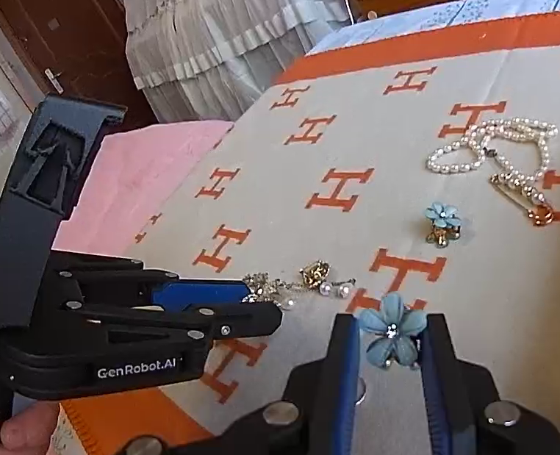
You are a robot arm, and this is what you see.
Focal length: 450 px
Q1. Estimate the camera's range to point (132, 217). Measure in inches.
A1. About 37.0in from the camera.

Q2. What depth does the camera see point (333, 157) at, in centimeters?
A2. I'd estimate 36.7cm.

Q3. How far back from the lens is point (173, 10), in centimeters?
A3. 176.5cm or so.

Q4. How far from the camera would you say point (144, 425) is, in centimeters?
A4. Looks like 26.9cm.

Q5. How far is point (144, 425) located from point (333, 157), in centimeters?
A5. roughly 25.2cm

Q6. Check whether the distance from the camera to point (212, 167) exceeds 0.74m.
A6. No

